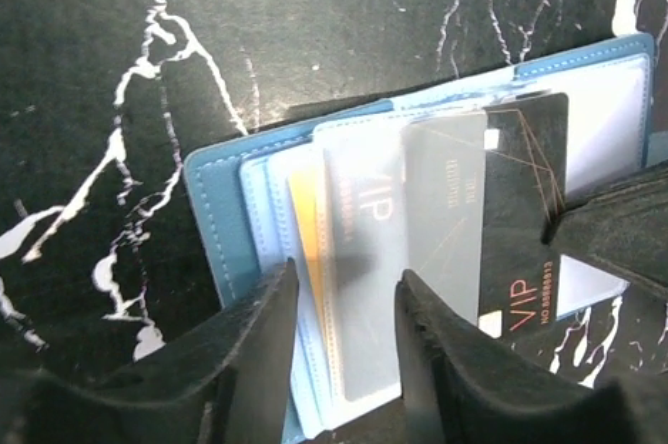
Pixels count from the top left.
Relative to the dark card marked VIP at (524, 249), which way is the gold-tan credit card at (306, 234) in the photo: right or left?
Left.
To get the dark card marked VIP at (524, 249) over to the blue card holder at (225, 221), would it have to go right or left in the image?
Left.
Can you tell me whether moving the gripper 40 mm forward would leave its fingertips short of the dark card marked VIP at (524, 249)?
No.
